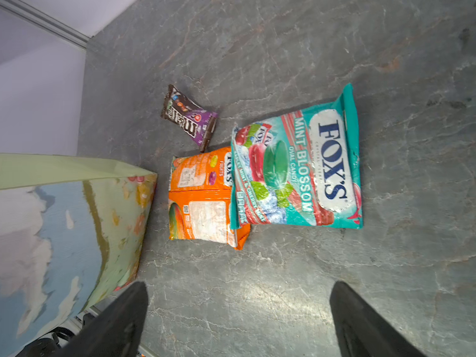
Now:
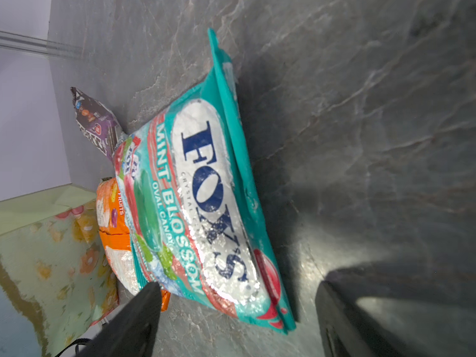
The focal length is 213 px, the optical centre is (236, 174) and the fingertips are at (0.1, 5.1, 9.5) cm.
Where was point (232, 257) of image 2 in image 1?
[338, 186]
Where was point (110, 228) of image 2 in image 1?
[206, 185]
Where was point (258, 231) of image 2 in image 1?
[355, 173]
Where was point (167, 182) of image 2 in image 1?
[303, 146]
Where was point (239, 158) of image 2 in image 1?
[352, 138]
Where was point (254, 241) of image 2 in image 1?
[353, 178]
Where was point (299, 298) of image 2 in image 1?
[366, 211]
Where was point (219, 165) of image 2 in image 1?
[341, 140]
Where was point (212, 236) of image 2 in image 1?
[328, 175]
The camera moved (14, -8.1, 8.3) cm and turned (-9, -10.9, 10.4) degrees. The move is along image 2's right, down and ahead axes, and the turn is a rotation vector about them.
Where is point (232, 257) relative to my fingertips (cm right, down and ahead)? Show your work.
Match in image 1: (338, 186)
Lens distortion: small
Corrected for the turn = (338, 186) rotated by (9, 10.9, -10.4) degrees = (392, 127)
Parallax in x = 392 - 232 = 160 px
Pixels from centre = 392 - 236 = 156 px
Depth = (focal length · move right - pixels from centre · move ahead) / parallax = (213 · 14 - 156 · 8.3) / 160 = (2982 - 1294.8) / 160 = 1687.2 / 160 = 10.5 cm
Right of the camera ≈ -0.2 cm
Down from the camera ≈ 3.9 cm
Offset = (right, down, depth) - fingertips = (-0.2, 3.9, 10.5) - (0.1, 5.1, 9.5) = (-0.3, -1.2, 1.0) cm
Would the fingertips close on that exact spot? maybe
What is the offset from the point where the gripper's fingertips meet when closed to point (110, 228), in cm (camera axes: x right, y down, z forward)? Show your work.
Match in image 1: (206, 185)
Lens distortion: small
Corrected for the turn = (206, 185) rotated by (9, 10.9, -10.4) degrees = (246, 153)
Parallax in x = 246 - 110 = 136 px
Pixels from centre = 246 - 236 = 10 px
Depth = (focal length · move right - pixels from centre · move ahead) / parallax = (213 · 14 - 10 · 8.3) / 136 = (2982 - 83) / 136 = 2899 / 136 = 21.3 cm
Right of the camera ≈ -12.6 cm
Down from the camera ≈ 5.1 cm
Offset = (right, down, depth) - fingertips = (-12.6, 5.1, 21.3) - (0.1, 5.1, 9.5) = (-12.7, 0.0, 11.8) cm
Would the fingertips close on that exact spot? no
